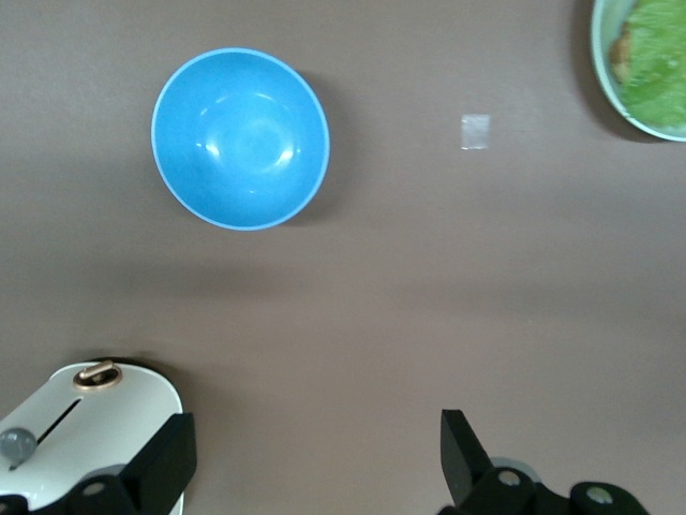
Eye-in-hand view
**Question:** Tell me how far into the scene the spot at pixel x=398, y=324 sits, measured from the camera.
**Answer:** approximately 0.424 meters

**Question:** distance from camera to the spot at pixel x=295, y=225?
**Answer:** approximately 0.392 meters

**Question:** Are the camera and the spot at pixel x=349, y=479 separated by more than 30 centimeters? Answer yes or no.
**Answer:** yes

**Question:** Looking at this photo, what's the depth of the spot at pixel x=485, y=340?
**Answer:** approximately 0.433 meters

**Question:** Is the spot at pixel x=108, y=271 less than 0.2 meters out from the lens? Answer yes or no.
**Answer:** no

